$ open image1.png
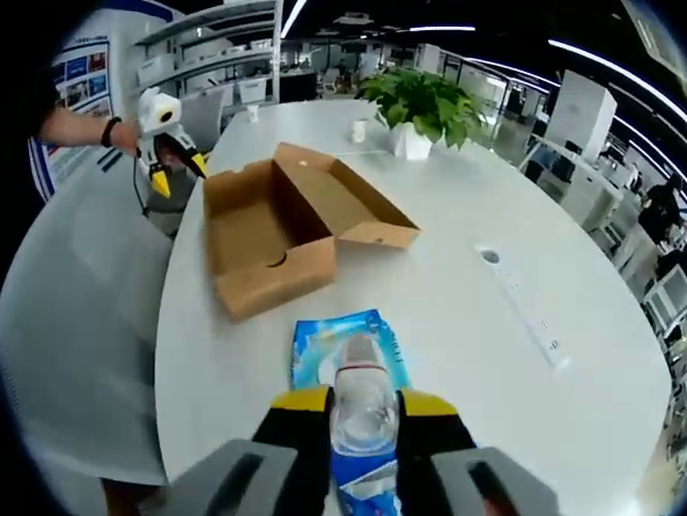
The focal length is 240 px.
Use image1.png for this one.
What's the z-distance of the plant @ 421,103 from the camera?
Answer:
Approximately 538 mm.
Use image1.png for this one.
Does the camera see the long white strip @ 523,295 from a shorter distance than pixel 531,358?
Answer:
Nope.
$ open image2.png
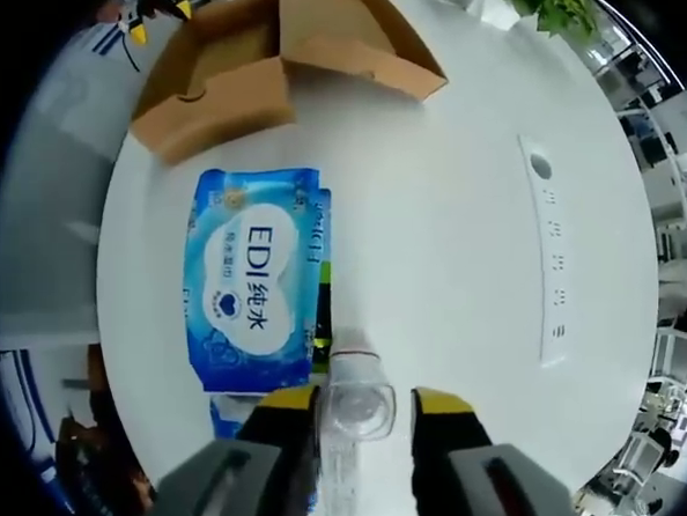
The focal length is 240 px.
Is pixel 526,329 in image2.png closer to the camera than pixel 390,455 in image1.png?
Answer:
Nope.
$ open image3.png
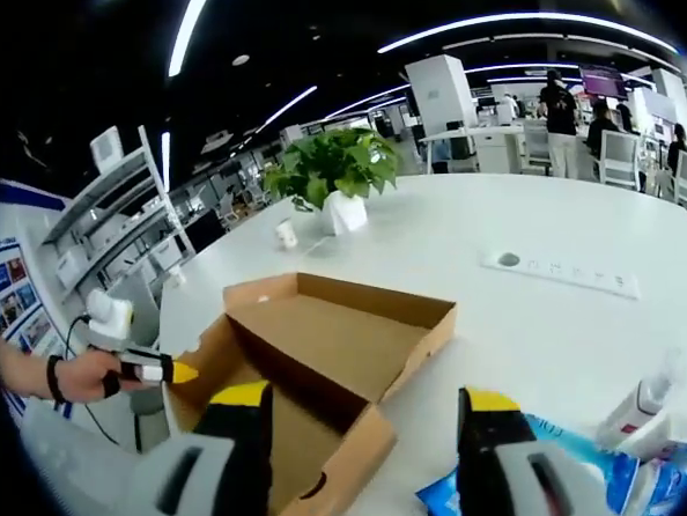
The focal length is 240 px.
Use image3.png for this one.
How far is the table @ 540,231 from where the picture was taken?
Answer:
Approximately 374 mm.
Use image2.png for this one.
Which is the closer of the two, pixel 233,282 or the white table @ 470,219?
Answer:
Pixel 233,282.
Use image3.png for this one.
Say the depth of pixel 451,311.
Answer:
Approximately 243 mm.
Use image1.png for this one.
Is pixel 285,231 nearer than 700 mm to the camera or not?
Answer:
Yep.
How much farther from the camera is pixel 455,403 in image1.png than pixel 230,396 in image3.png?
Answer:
143 mm.
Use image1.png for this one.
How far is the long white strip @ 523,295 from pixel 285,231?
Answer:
Approximately 449 mm.
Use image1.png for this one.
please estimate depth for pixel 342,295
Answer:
Approximately 343 mm.
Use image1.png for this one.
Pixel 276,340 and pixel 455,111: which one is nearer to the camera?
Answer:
Pixel 276,340.
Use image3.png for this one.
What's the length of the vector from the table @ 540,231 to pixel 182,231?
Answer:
Approximately 2255 mm.
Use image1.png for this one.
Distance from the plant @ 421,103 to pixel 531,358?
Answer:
Approximately 638 mm.
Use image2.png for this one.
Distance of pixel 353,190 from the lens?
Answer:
Approximately 214 mm.
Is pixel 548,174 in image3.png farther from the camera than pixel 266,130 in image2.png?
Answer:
Yep.
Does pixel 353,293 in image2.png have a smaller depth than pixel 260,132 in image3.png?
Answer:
Yep.
